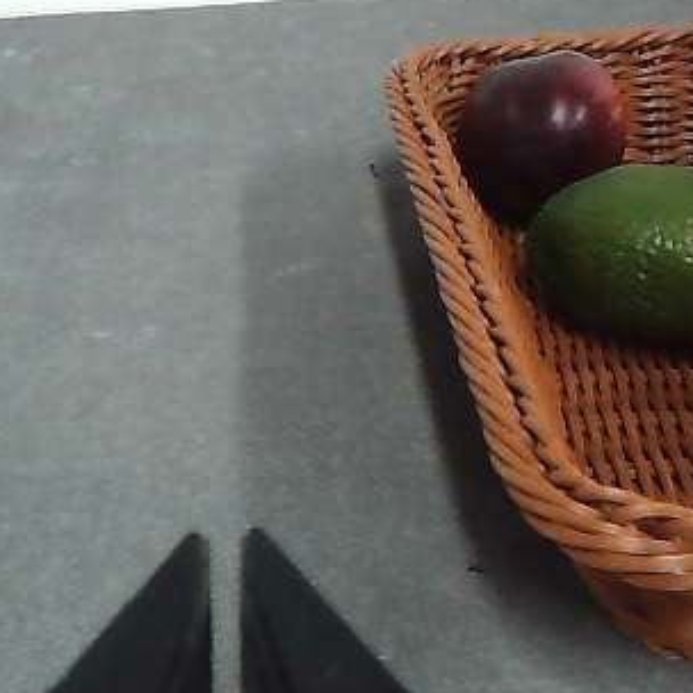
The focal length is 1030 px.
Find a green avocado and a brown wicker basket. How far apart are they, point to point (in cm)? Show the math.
Green avocado: pixel (648, 254), depth ≈ 29.6 cm
Brown wicker basket: pixel (648, 459), depth ≈ 28.3 cm
Offset in the image plane ≈ 5.7 cm
Depth offset = 29.6 - 28.3 = 1.3 cm
Total distance = √(offset in the image plane² + depth offset²) = √(5.7² + 1.3²) = 5.8 cm
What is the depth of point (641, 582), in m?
0.196
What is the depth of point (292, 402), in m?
0.334
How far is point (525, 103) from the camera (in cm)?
37.0
